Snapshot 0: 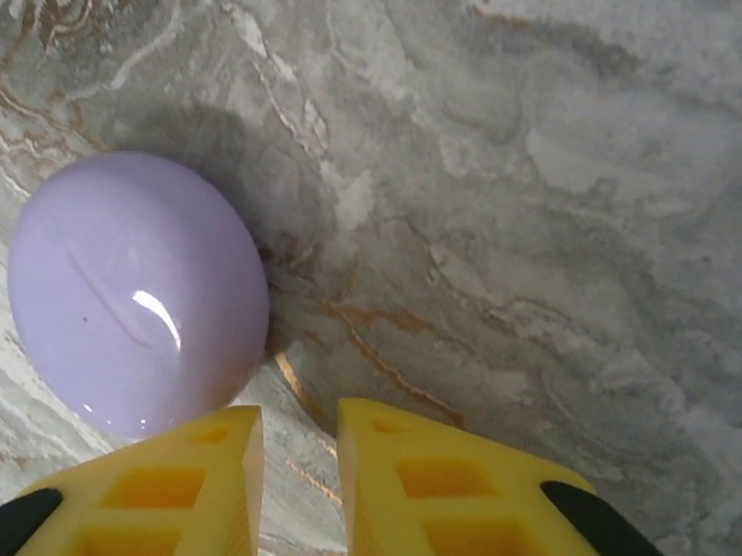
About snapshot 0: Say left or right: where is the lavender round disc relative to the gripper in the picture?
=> Left.
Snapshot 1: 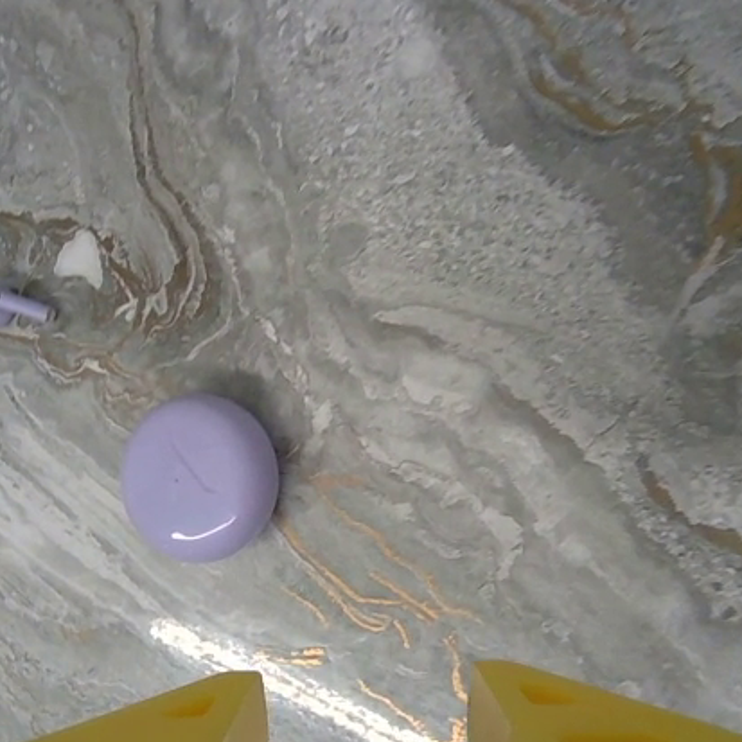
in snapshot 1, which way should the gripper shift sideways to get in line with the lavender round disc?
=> Left.
